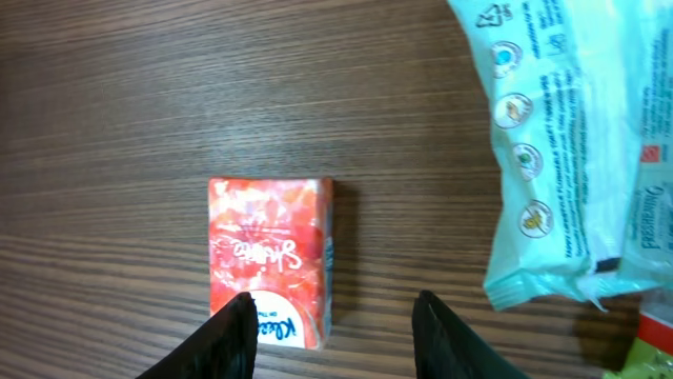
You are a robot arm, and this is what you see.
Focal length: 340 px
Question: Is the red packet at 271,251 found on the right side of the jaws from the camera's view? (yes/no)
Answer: No.

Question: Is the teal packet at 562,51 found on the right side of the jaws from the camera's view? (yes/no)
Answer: Yes.

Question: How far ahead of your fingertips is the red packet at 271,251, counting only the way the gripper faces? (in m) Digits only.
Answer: 0.045

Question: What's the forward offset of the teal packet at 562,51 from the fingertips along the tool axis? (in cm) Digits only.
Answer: 4.5

